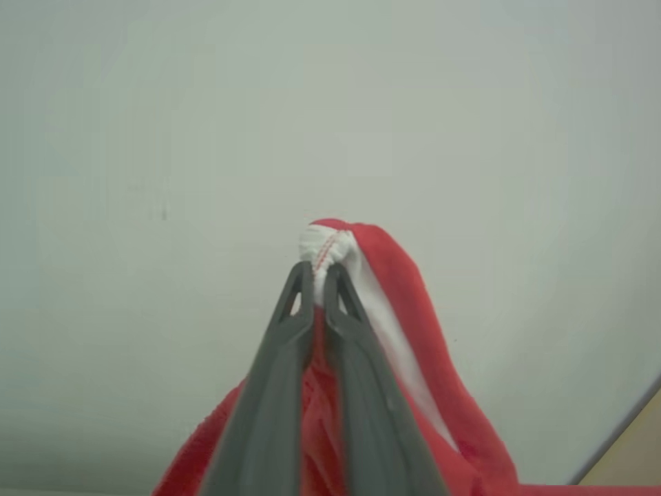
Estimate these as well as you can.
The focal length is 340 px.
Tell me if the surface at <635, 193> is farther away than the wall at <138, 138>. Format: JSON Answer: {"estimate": true}
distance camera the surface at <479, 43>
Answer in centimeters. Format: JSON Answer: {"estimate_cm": 42.1}
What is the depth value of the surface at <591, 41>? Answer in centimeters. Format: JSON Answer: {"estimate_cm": 45.9}
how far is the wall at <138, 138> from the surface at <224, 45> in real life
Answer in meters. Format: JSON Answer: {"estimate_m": 0.131}
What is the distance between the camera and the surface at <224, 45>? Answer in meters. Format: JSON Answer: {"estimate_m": 0.339}
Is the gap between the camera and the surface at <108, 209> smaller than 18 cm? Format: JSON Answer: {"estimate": false}
